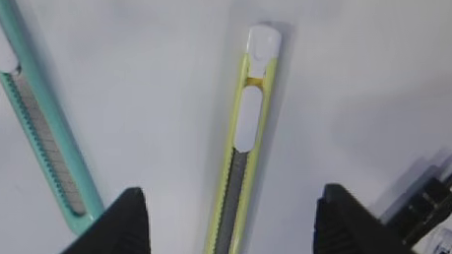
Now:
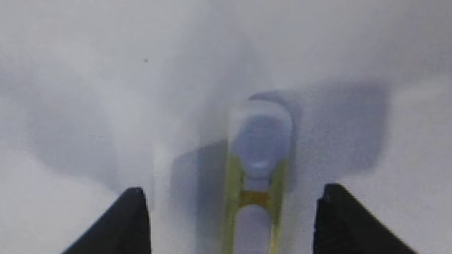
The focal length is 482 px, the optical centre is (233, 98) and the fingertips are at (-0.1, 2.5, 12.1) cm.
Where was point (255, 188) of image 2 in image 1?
[255, 76]
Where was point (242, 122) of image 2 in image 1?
[251, 33]
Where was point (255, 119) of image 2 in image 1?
[259, 32]
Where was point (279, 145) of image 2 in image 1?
[272, 50]
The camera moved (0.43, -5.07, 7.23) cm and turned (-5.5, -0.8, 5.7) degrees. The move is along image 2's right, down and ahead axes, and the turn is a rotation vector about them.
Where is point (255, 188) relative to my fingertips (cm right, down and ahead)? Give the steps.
In image 1: (255, 76)
Lens distortion: small
With the camera's turn undone = (255, 76) rotated by (5.5, 0.8, -5.7) degrees = (257, 27)
Disparity in y = 27 − 188 = -161 px
Pixels from centre = 27 − 98 = -71 px
Depth = (focal length × move down − pixels from centre × move ahead) ÷ disparity = (482 × (-5.07) − (-71) × 7.23) ÷ (-161) = (-2443.74 − (-513.33)) ÷ (-161) = -1930.41 ÷ (-161) = 12.0 cm
Right of the camera = (x − centre x) × depth ÷ focal length = (255 − 233) × 12.0 ÷ 482 = 0.5 cm
Down from the camera = (y − centre y) × depth ÷ focal length = (188 − 98) × 12.0 ÷ 482 = 2.2 cm
From the fingertips = (right, down, depth) − fingertips = (0.5, 2.2, 12.0) − (-0.1, 2.5, 12.1) = (0.6, -0.3, -0.1) cm
Would the fingertips close on that exact spot? yes
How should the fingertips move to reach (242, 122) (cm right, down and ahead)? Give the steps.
In image 1: (251, 33)
Lens distortion: small
With the camera's turn undone = (251, 33) rotated by (5.5, 0.8, -5.7) degrees = (249, -17)
Disparity in y = -17 − 122 = -139 px
Pixels from centre = -17 − 98 = -115 px
Depth = (focal length × move down − pixels from centre × move ahead) ÷ disparity = (482 × (-5.07) − (-115) × 7.23) ÷ (-139) = (-2443.74 − (-831.45)) ÷ (-139) = -1612.29 ÷ (-139) = 11.6 cm
Right of the camera = (x − centre x) × depth ÷ focal length = (242 − 233) × 11.6 ÷ 482 = 0.2 cm
Down from the camera = (y − centre y) × depth ÷ focal length = (122 − 98) × 11.6 ÷ 482 = 0.6 cm
From the fingertips = (right, down, depth) − fingertips = (0.2, 0.6, 11.6) − (-0.1, 2.5, 12.1) = (0.3, -1.9, -0.5) cm
Would the fingertips close on that exact spot? no
